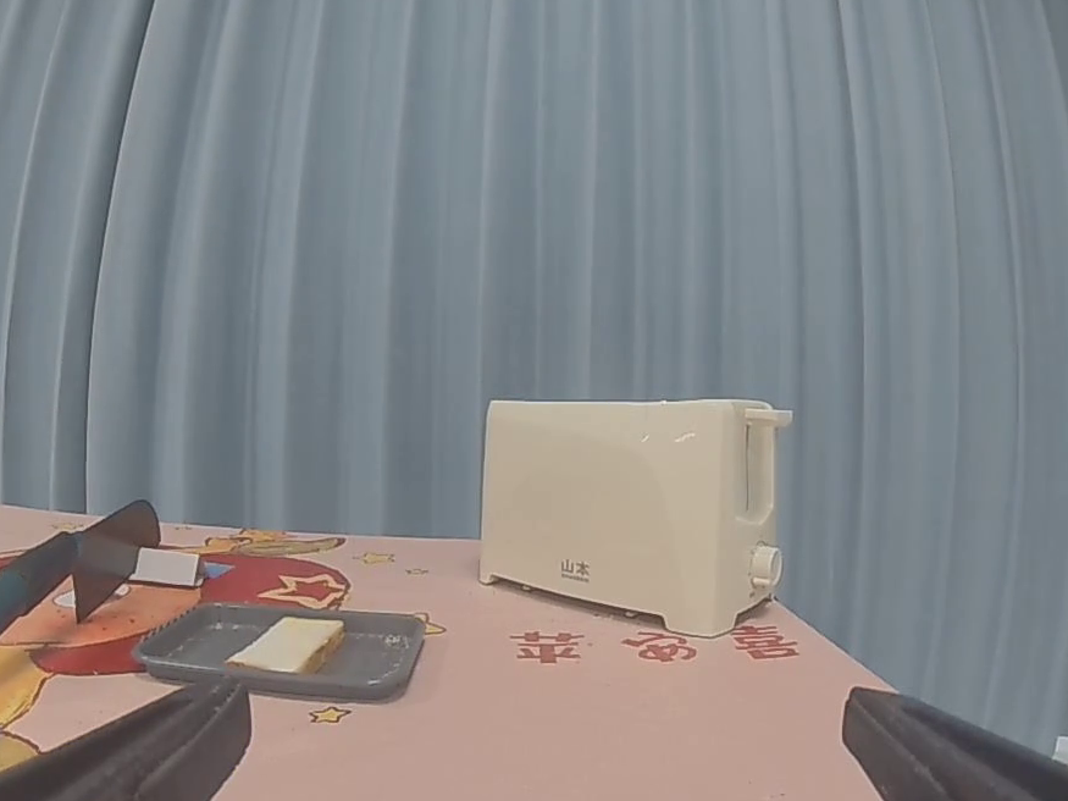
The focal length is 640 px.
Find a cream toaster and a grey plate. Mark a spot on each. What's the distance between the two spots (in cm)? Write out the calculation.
Cream toaster: at (645, 511), depth ≈ 43.8 cm
Grey plate: at (376, 653), depth ≈ 35.4 cm
Difference across the image ≈ 18.4 cm
Depth difference = 43.8 − 35.4 = 8.4 cm
Straight-line distance = √(difference across the image² + depth difference²) = √(18.4² + 8.4²) = 20.2 cm
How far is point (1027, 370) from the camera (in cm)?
127.1
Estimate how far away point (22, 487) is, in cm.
116.2
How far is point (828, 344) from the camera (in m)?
1.267
